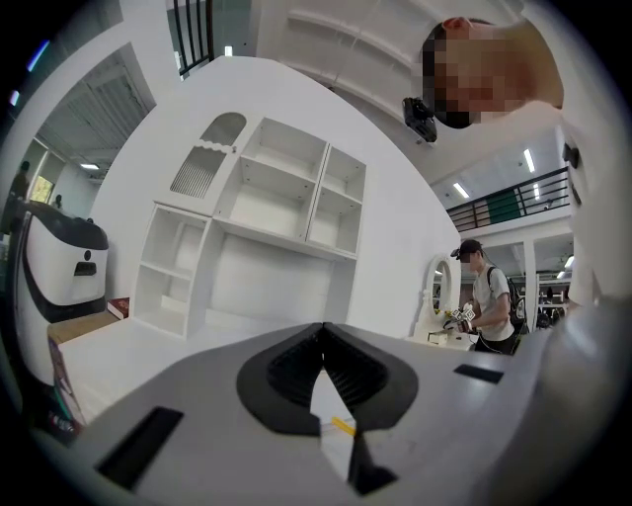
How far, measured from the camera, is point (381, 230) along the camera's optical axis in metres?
1.123

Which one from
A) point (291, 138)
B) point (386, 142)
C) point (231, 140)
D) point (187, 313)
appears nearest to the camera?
point (187, 313)

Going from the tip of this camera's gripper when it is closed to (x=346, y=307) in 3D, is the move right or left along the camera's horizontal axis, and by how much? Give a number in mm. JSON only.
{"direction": "right", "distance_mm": 128}

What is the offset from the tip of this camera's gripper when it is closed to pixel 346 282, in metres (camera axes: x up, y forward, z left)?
(-0.113, 0.677, -0.137)

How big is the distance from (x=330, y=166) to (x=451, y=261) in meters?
1.830

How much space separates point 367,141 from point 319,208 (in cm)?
97.9

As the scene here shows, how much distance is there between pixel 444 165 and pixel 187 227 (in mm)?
6565

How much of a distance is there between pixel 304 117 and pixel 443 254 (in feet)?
6.303

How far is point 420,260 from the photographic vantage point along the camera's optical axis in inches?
50.00

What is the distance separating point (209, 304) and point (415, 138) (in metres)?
6.418

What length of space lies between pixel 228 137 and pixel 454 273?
8.224ft

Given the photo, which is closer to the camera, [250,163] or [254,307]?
[250,163]

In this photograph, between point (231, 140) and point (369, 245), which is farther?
point (369, 245)

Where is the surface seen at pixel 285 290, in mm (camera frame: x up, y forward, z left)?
(-231, 860, 199)

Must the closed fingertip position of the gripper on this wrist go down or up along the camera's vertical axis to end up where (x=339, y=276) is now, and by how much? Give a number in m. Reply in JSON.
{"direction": "down", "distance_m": 0.094}

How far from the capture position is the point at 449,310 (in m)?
1.299

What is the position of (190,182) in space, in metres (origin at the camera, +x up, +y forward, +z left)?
(0.290, 0.475, 0.541)

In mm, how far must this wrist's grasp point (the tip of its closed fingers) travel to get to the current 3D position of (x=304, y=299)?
824

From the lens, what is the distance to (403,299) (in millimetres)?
1137

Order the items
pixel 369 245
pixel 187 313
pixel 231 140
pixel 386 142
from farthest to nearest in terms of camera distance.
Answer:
pixel 386 142, pixel 369 245, pixel 231 140, pixel 187 313

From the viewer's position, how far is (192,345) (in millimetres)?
408

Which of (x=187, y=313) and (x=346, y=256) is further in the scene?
(x=346, y=256)

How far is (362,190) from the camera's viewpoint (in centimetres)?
83.2

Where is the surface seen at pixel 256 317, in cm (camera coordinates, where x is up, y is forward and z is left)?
(-38.3, 77.9, 36.3)

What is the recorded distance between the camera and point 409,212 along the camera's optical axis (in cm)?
128.8

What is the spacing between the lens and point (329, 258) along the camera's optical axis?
0.879 m

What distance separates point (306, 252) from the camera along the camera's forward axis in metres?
0.840
